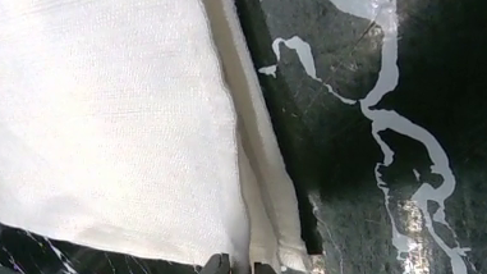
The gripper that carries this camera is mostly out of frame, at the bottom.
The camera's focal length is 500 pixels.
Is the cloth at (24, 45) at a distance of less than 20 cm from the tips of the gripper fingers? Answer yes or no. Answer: Yes.
